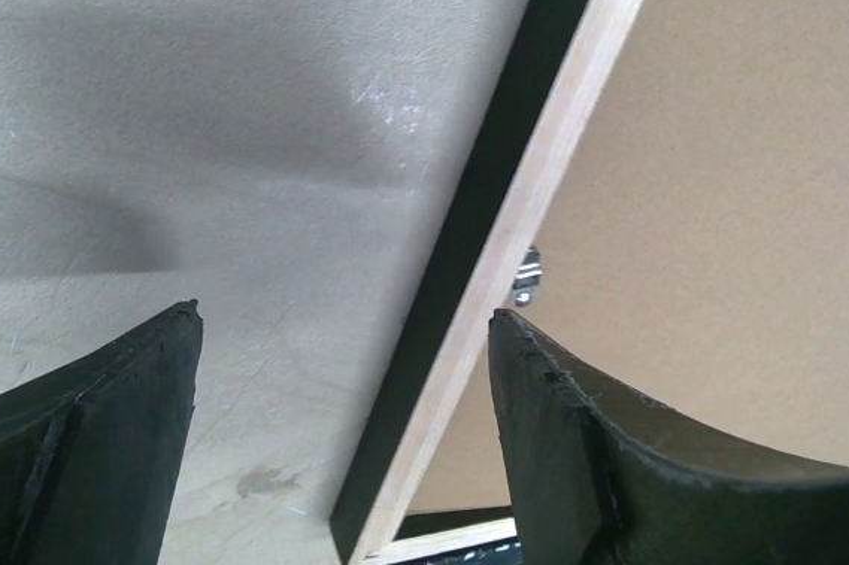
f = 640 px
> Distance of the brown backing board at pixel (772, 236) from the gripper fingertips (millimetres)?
Close to 169 mm.
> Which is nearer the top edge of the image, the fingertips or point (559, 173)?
Point (559, 173) is closer to the top edge than the fingertips.
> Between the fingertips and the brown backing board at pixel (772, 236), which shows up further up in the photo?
The brown backing board at pixel (772, 236) is further up in the photo.
